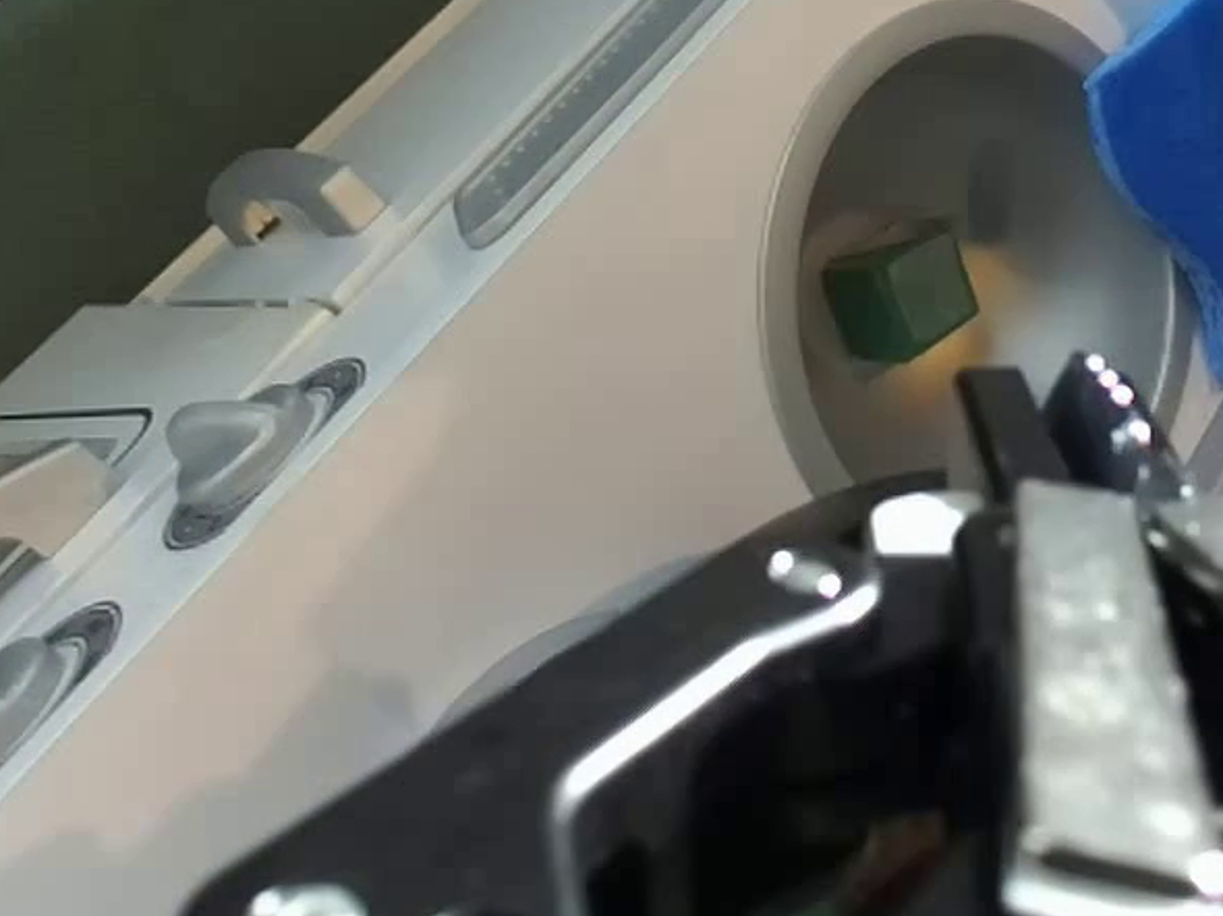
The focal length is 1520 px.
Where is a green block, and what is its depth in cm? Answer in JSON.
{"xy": [902, 299], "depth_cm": 45.0}
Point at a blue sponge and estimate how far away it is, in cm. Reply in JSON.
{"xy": [1215, 164], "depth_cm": 44.5}
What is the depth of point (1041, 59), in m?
0.435
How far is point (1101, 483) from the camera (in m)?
0.152
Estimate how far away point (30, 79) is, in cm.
66.4
